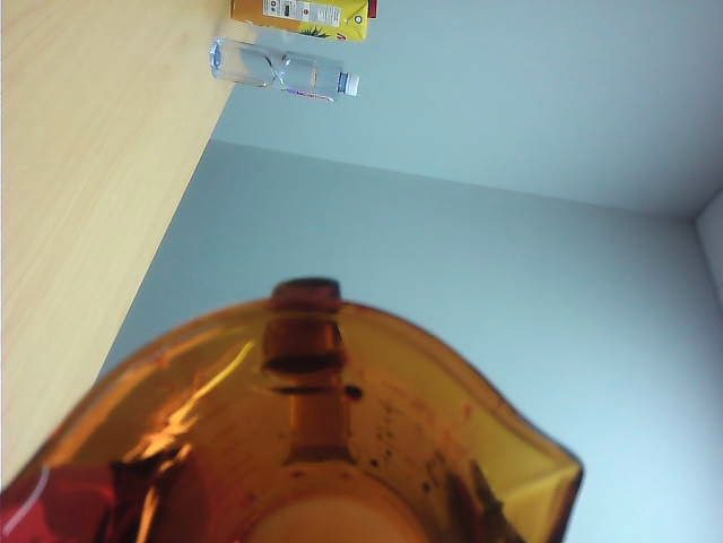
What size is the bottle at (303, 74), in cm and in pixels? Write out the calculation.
Physical size ≈ 23.4 cm
Edges: (210, 56), (357, 85)
Apparent size = √((357 − 210)² + (85 − 56)²) = 150 px
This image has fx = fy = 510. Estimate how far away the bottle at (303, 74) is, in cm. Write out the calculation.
Distance = focal length × physical size / apparent size = 510 × 23.4 / 150 = 79.6 cm
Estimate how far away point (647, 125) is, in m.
2.211
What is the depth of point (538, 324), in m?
2.119
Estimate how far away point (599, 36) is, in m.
1.953
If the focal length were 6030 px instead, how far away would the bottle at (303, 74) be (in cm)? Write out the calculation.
Distance = focal length × physical size / apparent size = 6030 × 23.4 / 150 = 940.7 cm
